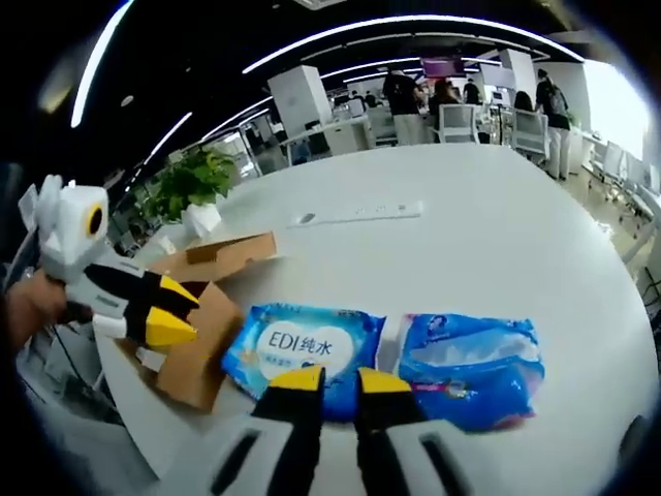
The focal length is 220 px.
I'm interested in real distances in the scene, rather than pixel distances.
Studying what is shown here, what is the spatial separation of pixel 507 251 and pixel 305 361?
307mm

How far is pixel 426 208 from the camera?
1.270 feet

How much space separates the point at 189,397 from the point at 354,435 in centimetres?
18.9

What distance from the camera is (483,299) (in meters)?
0.214

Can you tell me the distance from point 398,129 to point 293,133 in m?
3.726

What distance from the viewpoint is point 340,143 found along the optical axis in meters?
2.781

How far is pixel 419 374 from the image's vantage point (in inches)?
5.33

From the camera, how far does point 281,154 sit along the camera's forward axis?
16.563 ft

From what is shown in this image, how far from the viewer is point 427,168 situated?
1.777 ft

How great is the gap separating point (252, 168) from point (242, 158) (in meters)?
0.472

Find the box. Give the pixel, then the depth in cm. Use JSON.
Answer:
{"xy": [207, 300], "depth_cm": 22.8}

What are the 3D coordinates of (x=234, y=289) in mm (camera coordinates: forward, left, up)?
(365, 192, -44)

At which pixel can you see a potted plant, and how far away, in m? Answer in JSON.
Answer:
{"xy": [186, 184], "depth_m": 0.531}

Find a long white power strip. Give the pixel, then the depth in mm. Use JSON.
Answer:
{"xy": [356, 214], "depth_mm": 441}

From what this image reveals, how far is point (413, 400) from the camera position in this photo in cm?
7.6

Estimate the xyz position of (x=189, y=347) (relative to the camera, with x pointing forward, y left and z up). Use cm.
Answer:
(19.1, 17.0, -9.2)

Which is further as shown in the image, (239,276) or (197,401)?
(239,276)

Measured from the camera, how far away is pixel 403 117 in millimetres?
2073

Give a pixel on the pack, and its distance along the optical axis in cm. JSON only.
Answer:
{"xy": [362, 346], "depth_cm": 18.9}

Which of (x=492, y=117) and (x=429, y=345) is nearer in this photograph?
(x=429, y=345)

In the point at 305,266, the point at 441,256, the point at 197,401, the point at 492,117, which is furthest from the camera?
the point at 492,117
